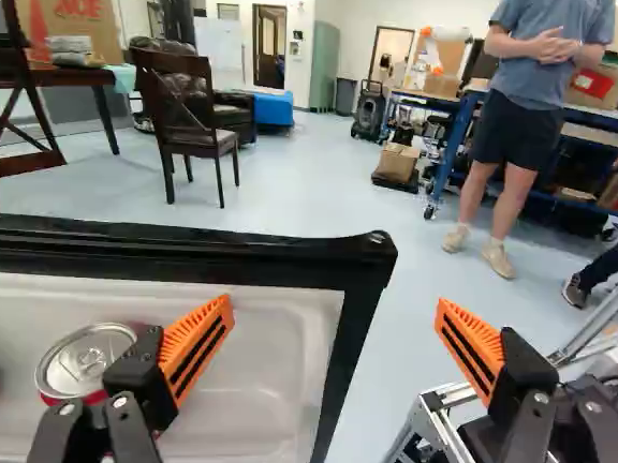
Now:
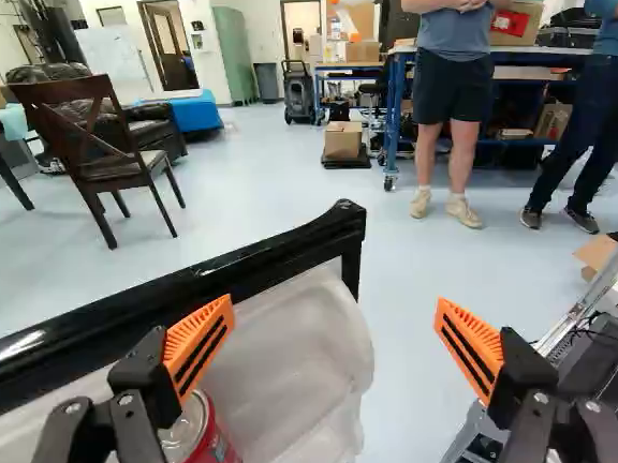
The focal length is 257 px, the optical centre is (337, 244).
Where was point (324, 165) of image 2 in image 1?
[373, 181]
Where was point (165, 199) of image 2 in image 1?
[224, 175]
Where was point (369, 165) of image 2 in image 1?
[416, 191]
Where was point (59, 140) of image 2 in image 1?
[155, 103]
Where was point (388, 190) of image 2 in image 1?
[428, 218]
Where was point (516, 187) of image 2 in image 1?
[565, 251]
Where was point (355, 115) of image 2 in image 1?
[417, 142]
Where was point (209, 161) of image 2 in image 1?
[273, 153]
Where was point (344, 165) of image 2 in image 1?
[392, 186]
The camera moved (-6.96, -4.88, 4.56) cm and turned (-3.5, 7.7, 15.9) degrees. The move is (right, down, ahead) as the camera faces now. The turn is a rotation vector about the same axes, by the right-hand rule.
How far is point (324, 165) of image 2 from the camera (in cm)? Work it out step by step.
In image 1: (373, 181)
Lens distortion: small
Corrected for the turn = (373, 181) rotated by (3.5, -7.7, -15.9) degrees = (318, 162)
Shift in x = 318 - 324 = -6 px, too small to triangulate
Depth by eye: about 268.4 cm
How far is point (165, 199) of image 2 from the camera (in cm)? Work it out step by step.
In image 1: (224, 175)
Lens distortion: small
Corrected for the turn = (224, 175) rotated by (3.5, -7.7, -15.9) degrees = (159, 194)
Shift in x = 159 - 165 = -6 px, too small to triangulate
Depth by eye: about 209.3 cm
